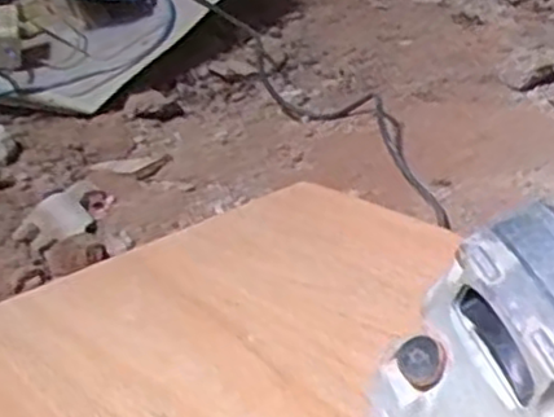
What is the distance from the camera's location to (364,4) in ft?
3.88

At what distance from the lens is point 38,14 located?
1073mm

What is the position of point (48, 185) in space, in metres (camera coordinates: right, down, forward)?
(-0.216, -0.022, 0.804)

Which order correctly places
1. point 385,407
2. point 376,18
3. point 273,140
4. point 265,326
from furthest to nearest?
point 376,18 → point 273,140 → point 265,326 → point 385,407

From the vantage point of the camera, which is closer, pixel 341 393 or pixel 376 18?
pixel 341 393

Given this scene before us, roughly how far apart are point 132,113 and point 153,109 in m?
0.02

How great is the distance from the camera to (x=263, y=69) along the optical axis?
1.03 meters

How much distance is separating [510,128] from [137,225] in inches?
13.56

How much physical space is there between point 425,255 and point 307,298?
0.267 feet

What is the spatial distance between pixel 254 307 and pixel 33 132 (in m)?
0.49

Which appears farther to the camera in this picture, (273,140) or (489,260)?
(273,140)

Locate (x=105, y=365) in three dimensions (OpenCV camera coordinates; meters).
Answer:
(-0.088, 0.081, 0.443)

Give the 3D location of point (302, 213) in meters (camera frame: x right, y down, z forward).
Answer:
(0.018, 0.003, 0.592)

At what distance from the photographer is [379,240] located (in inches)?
21.24

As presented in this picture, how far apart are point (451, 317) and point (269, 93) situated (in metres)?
0.75

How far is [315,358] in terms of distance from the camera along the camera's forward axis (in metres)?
0.43

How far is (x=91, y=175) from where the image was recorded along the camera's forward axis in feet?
2.62

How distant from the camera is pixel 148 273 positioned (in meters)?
0.53

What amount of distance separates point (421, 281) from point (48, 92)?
56.3 centimetres

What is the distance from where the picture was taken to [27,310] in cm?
51.2

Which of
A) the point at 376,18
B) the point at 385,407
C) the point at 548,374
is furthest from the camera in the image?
the point at 376,18

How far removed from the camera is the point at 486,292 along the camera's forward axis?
0.24 metres

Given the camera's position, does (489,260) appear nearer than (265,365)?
Yes
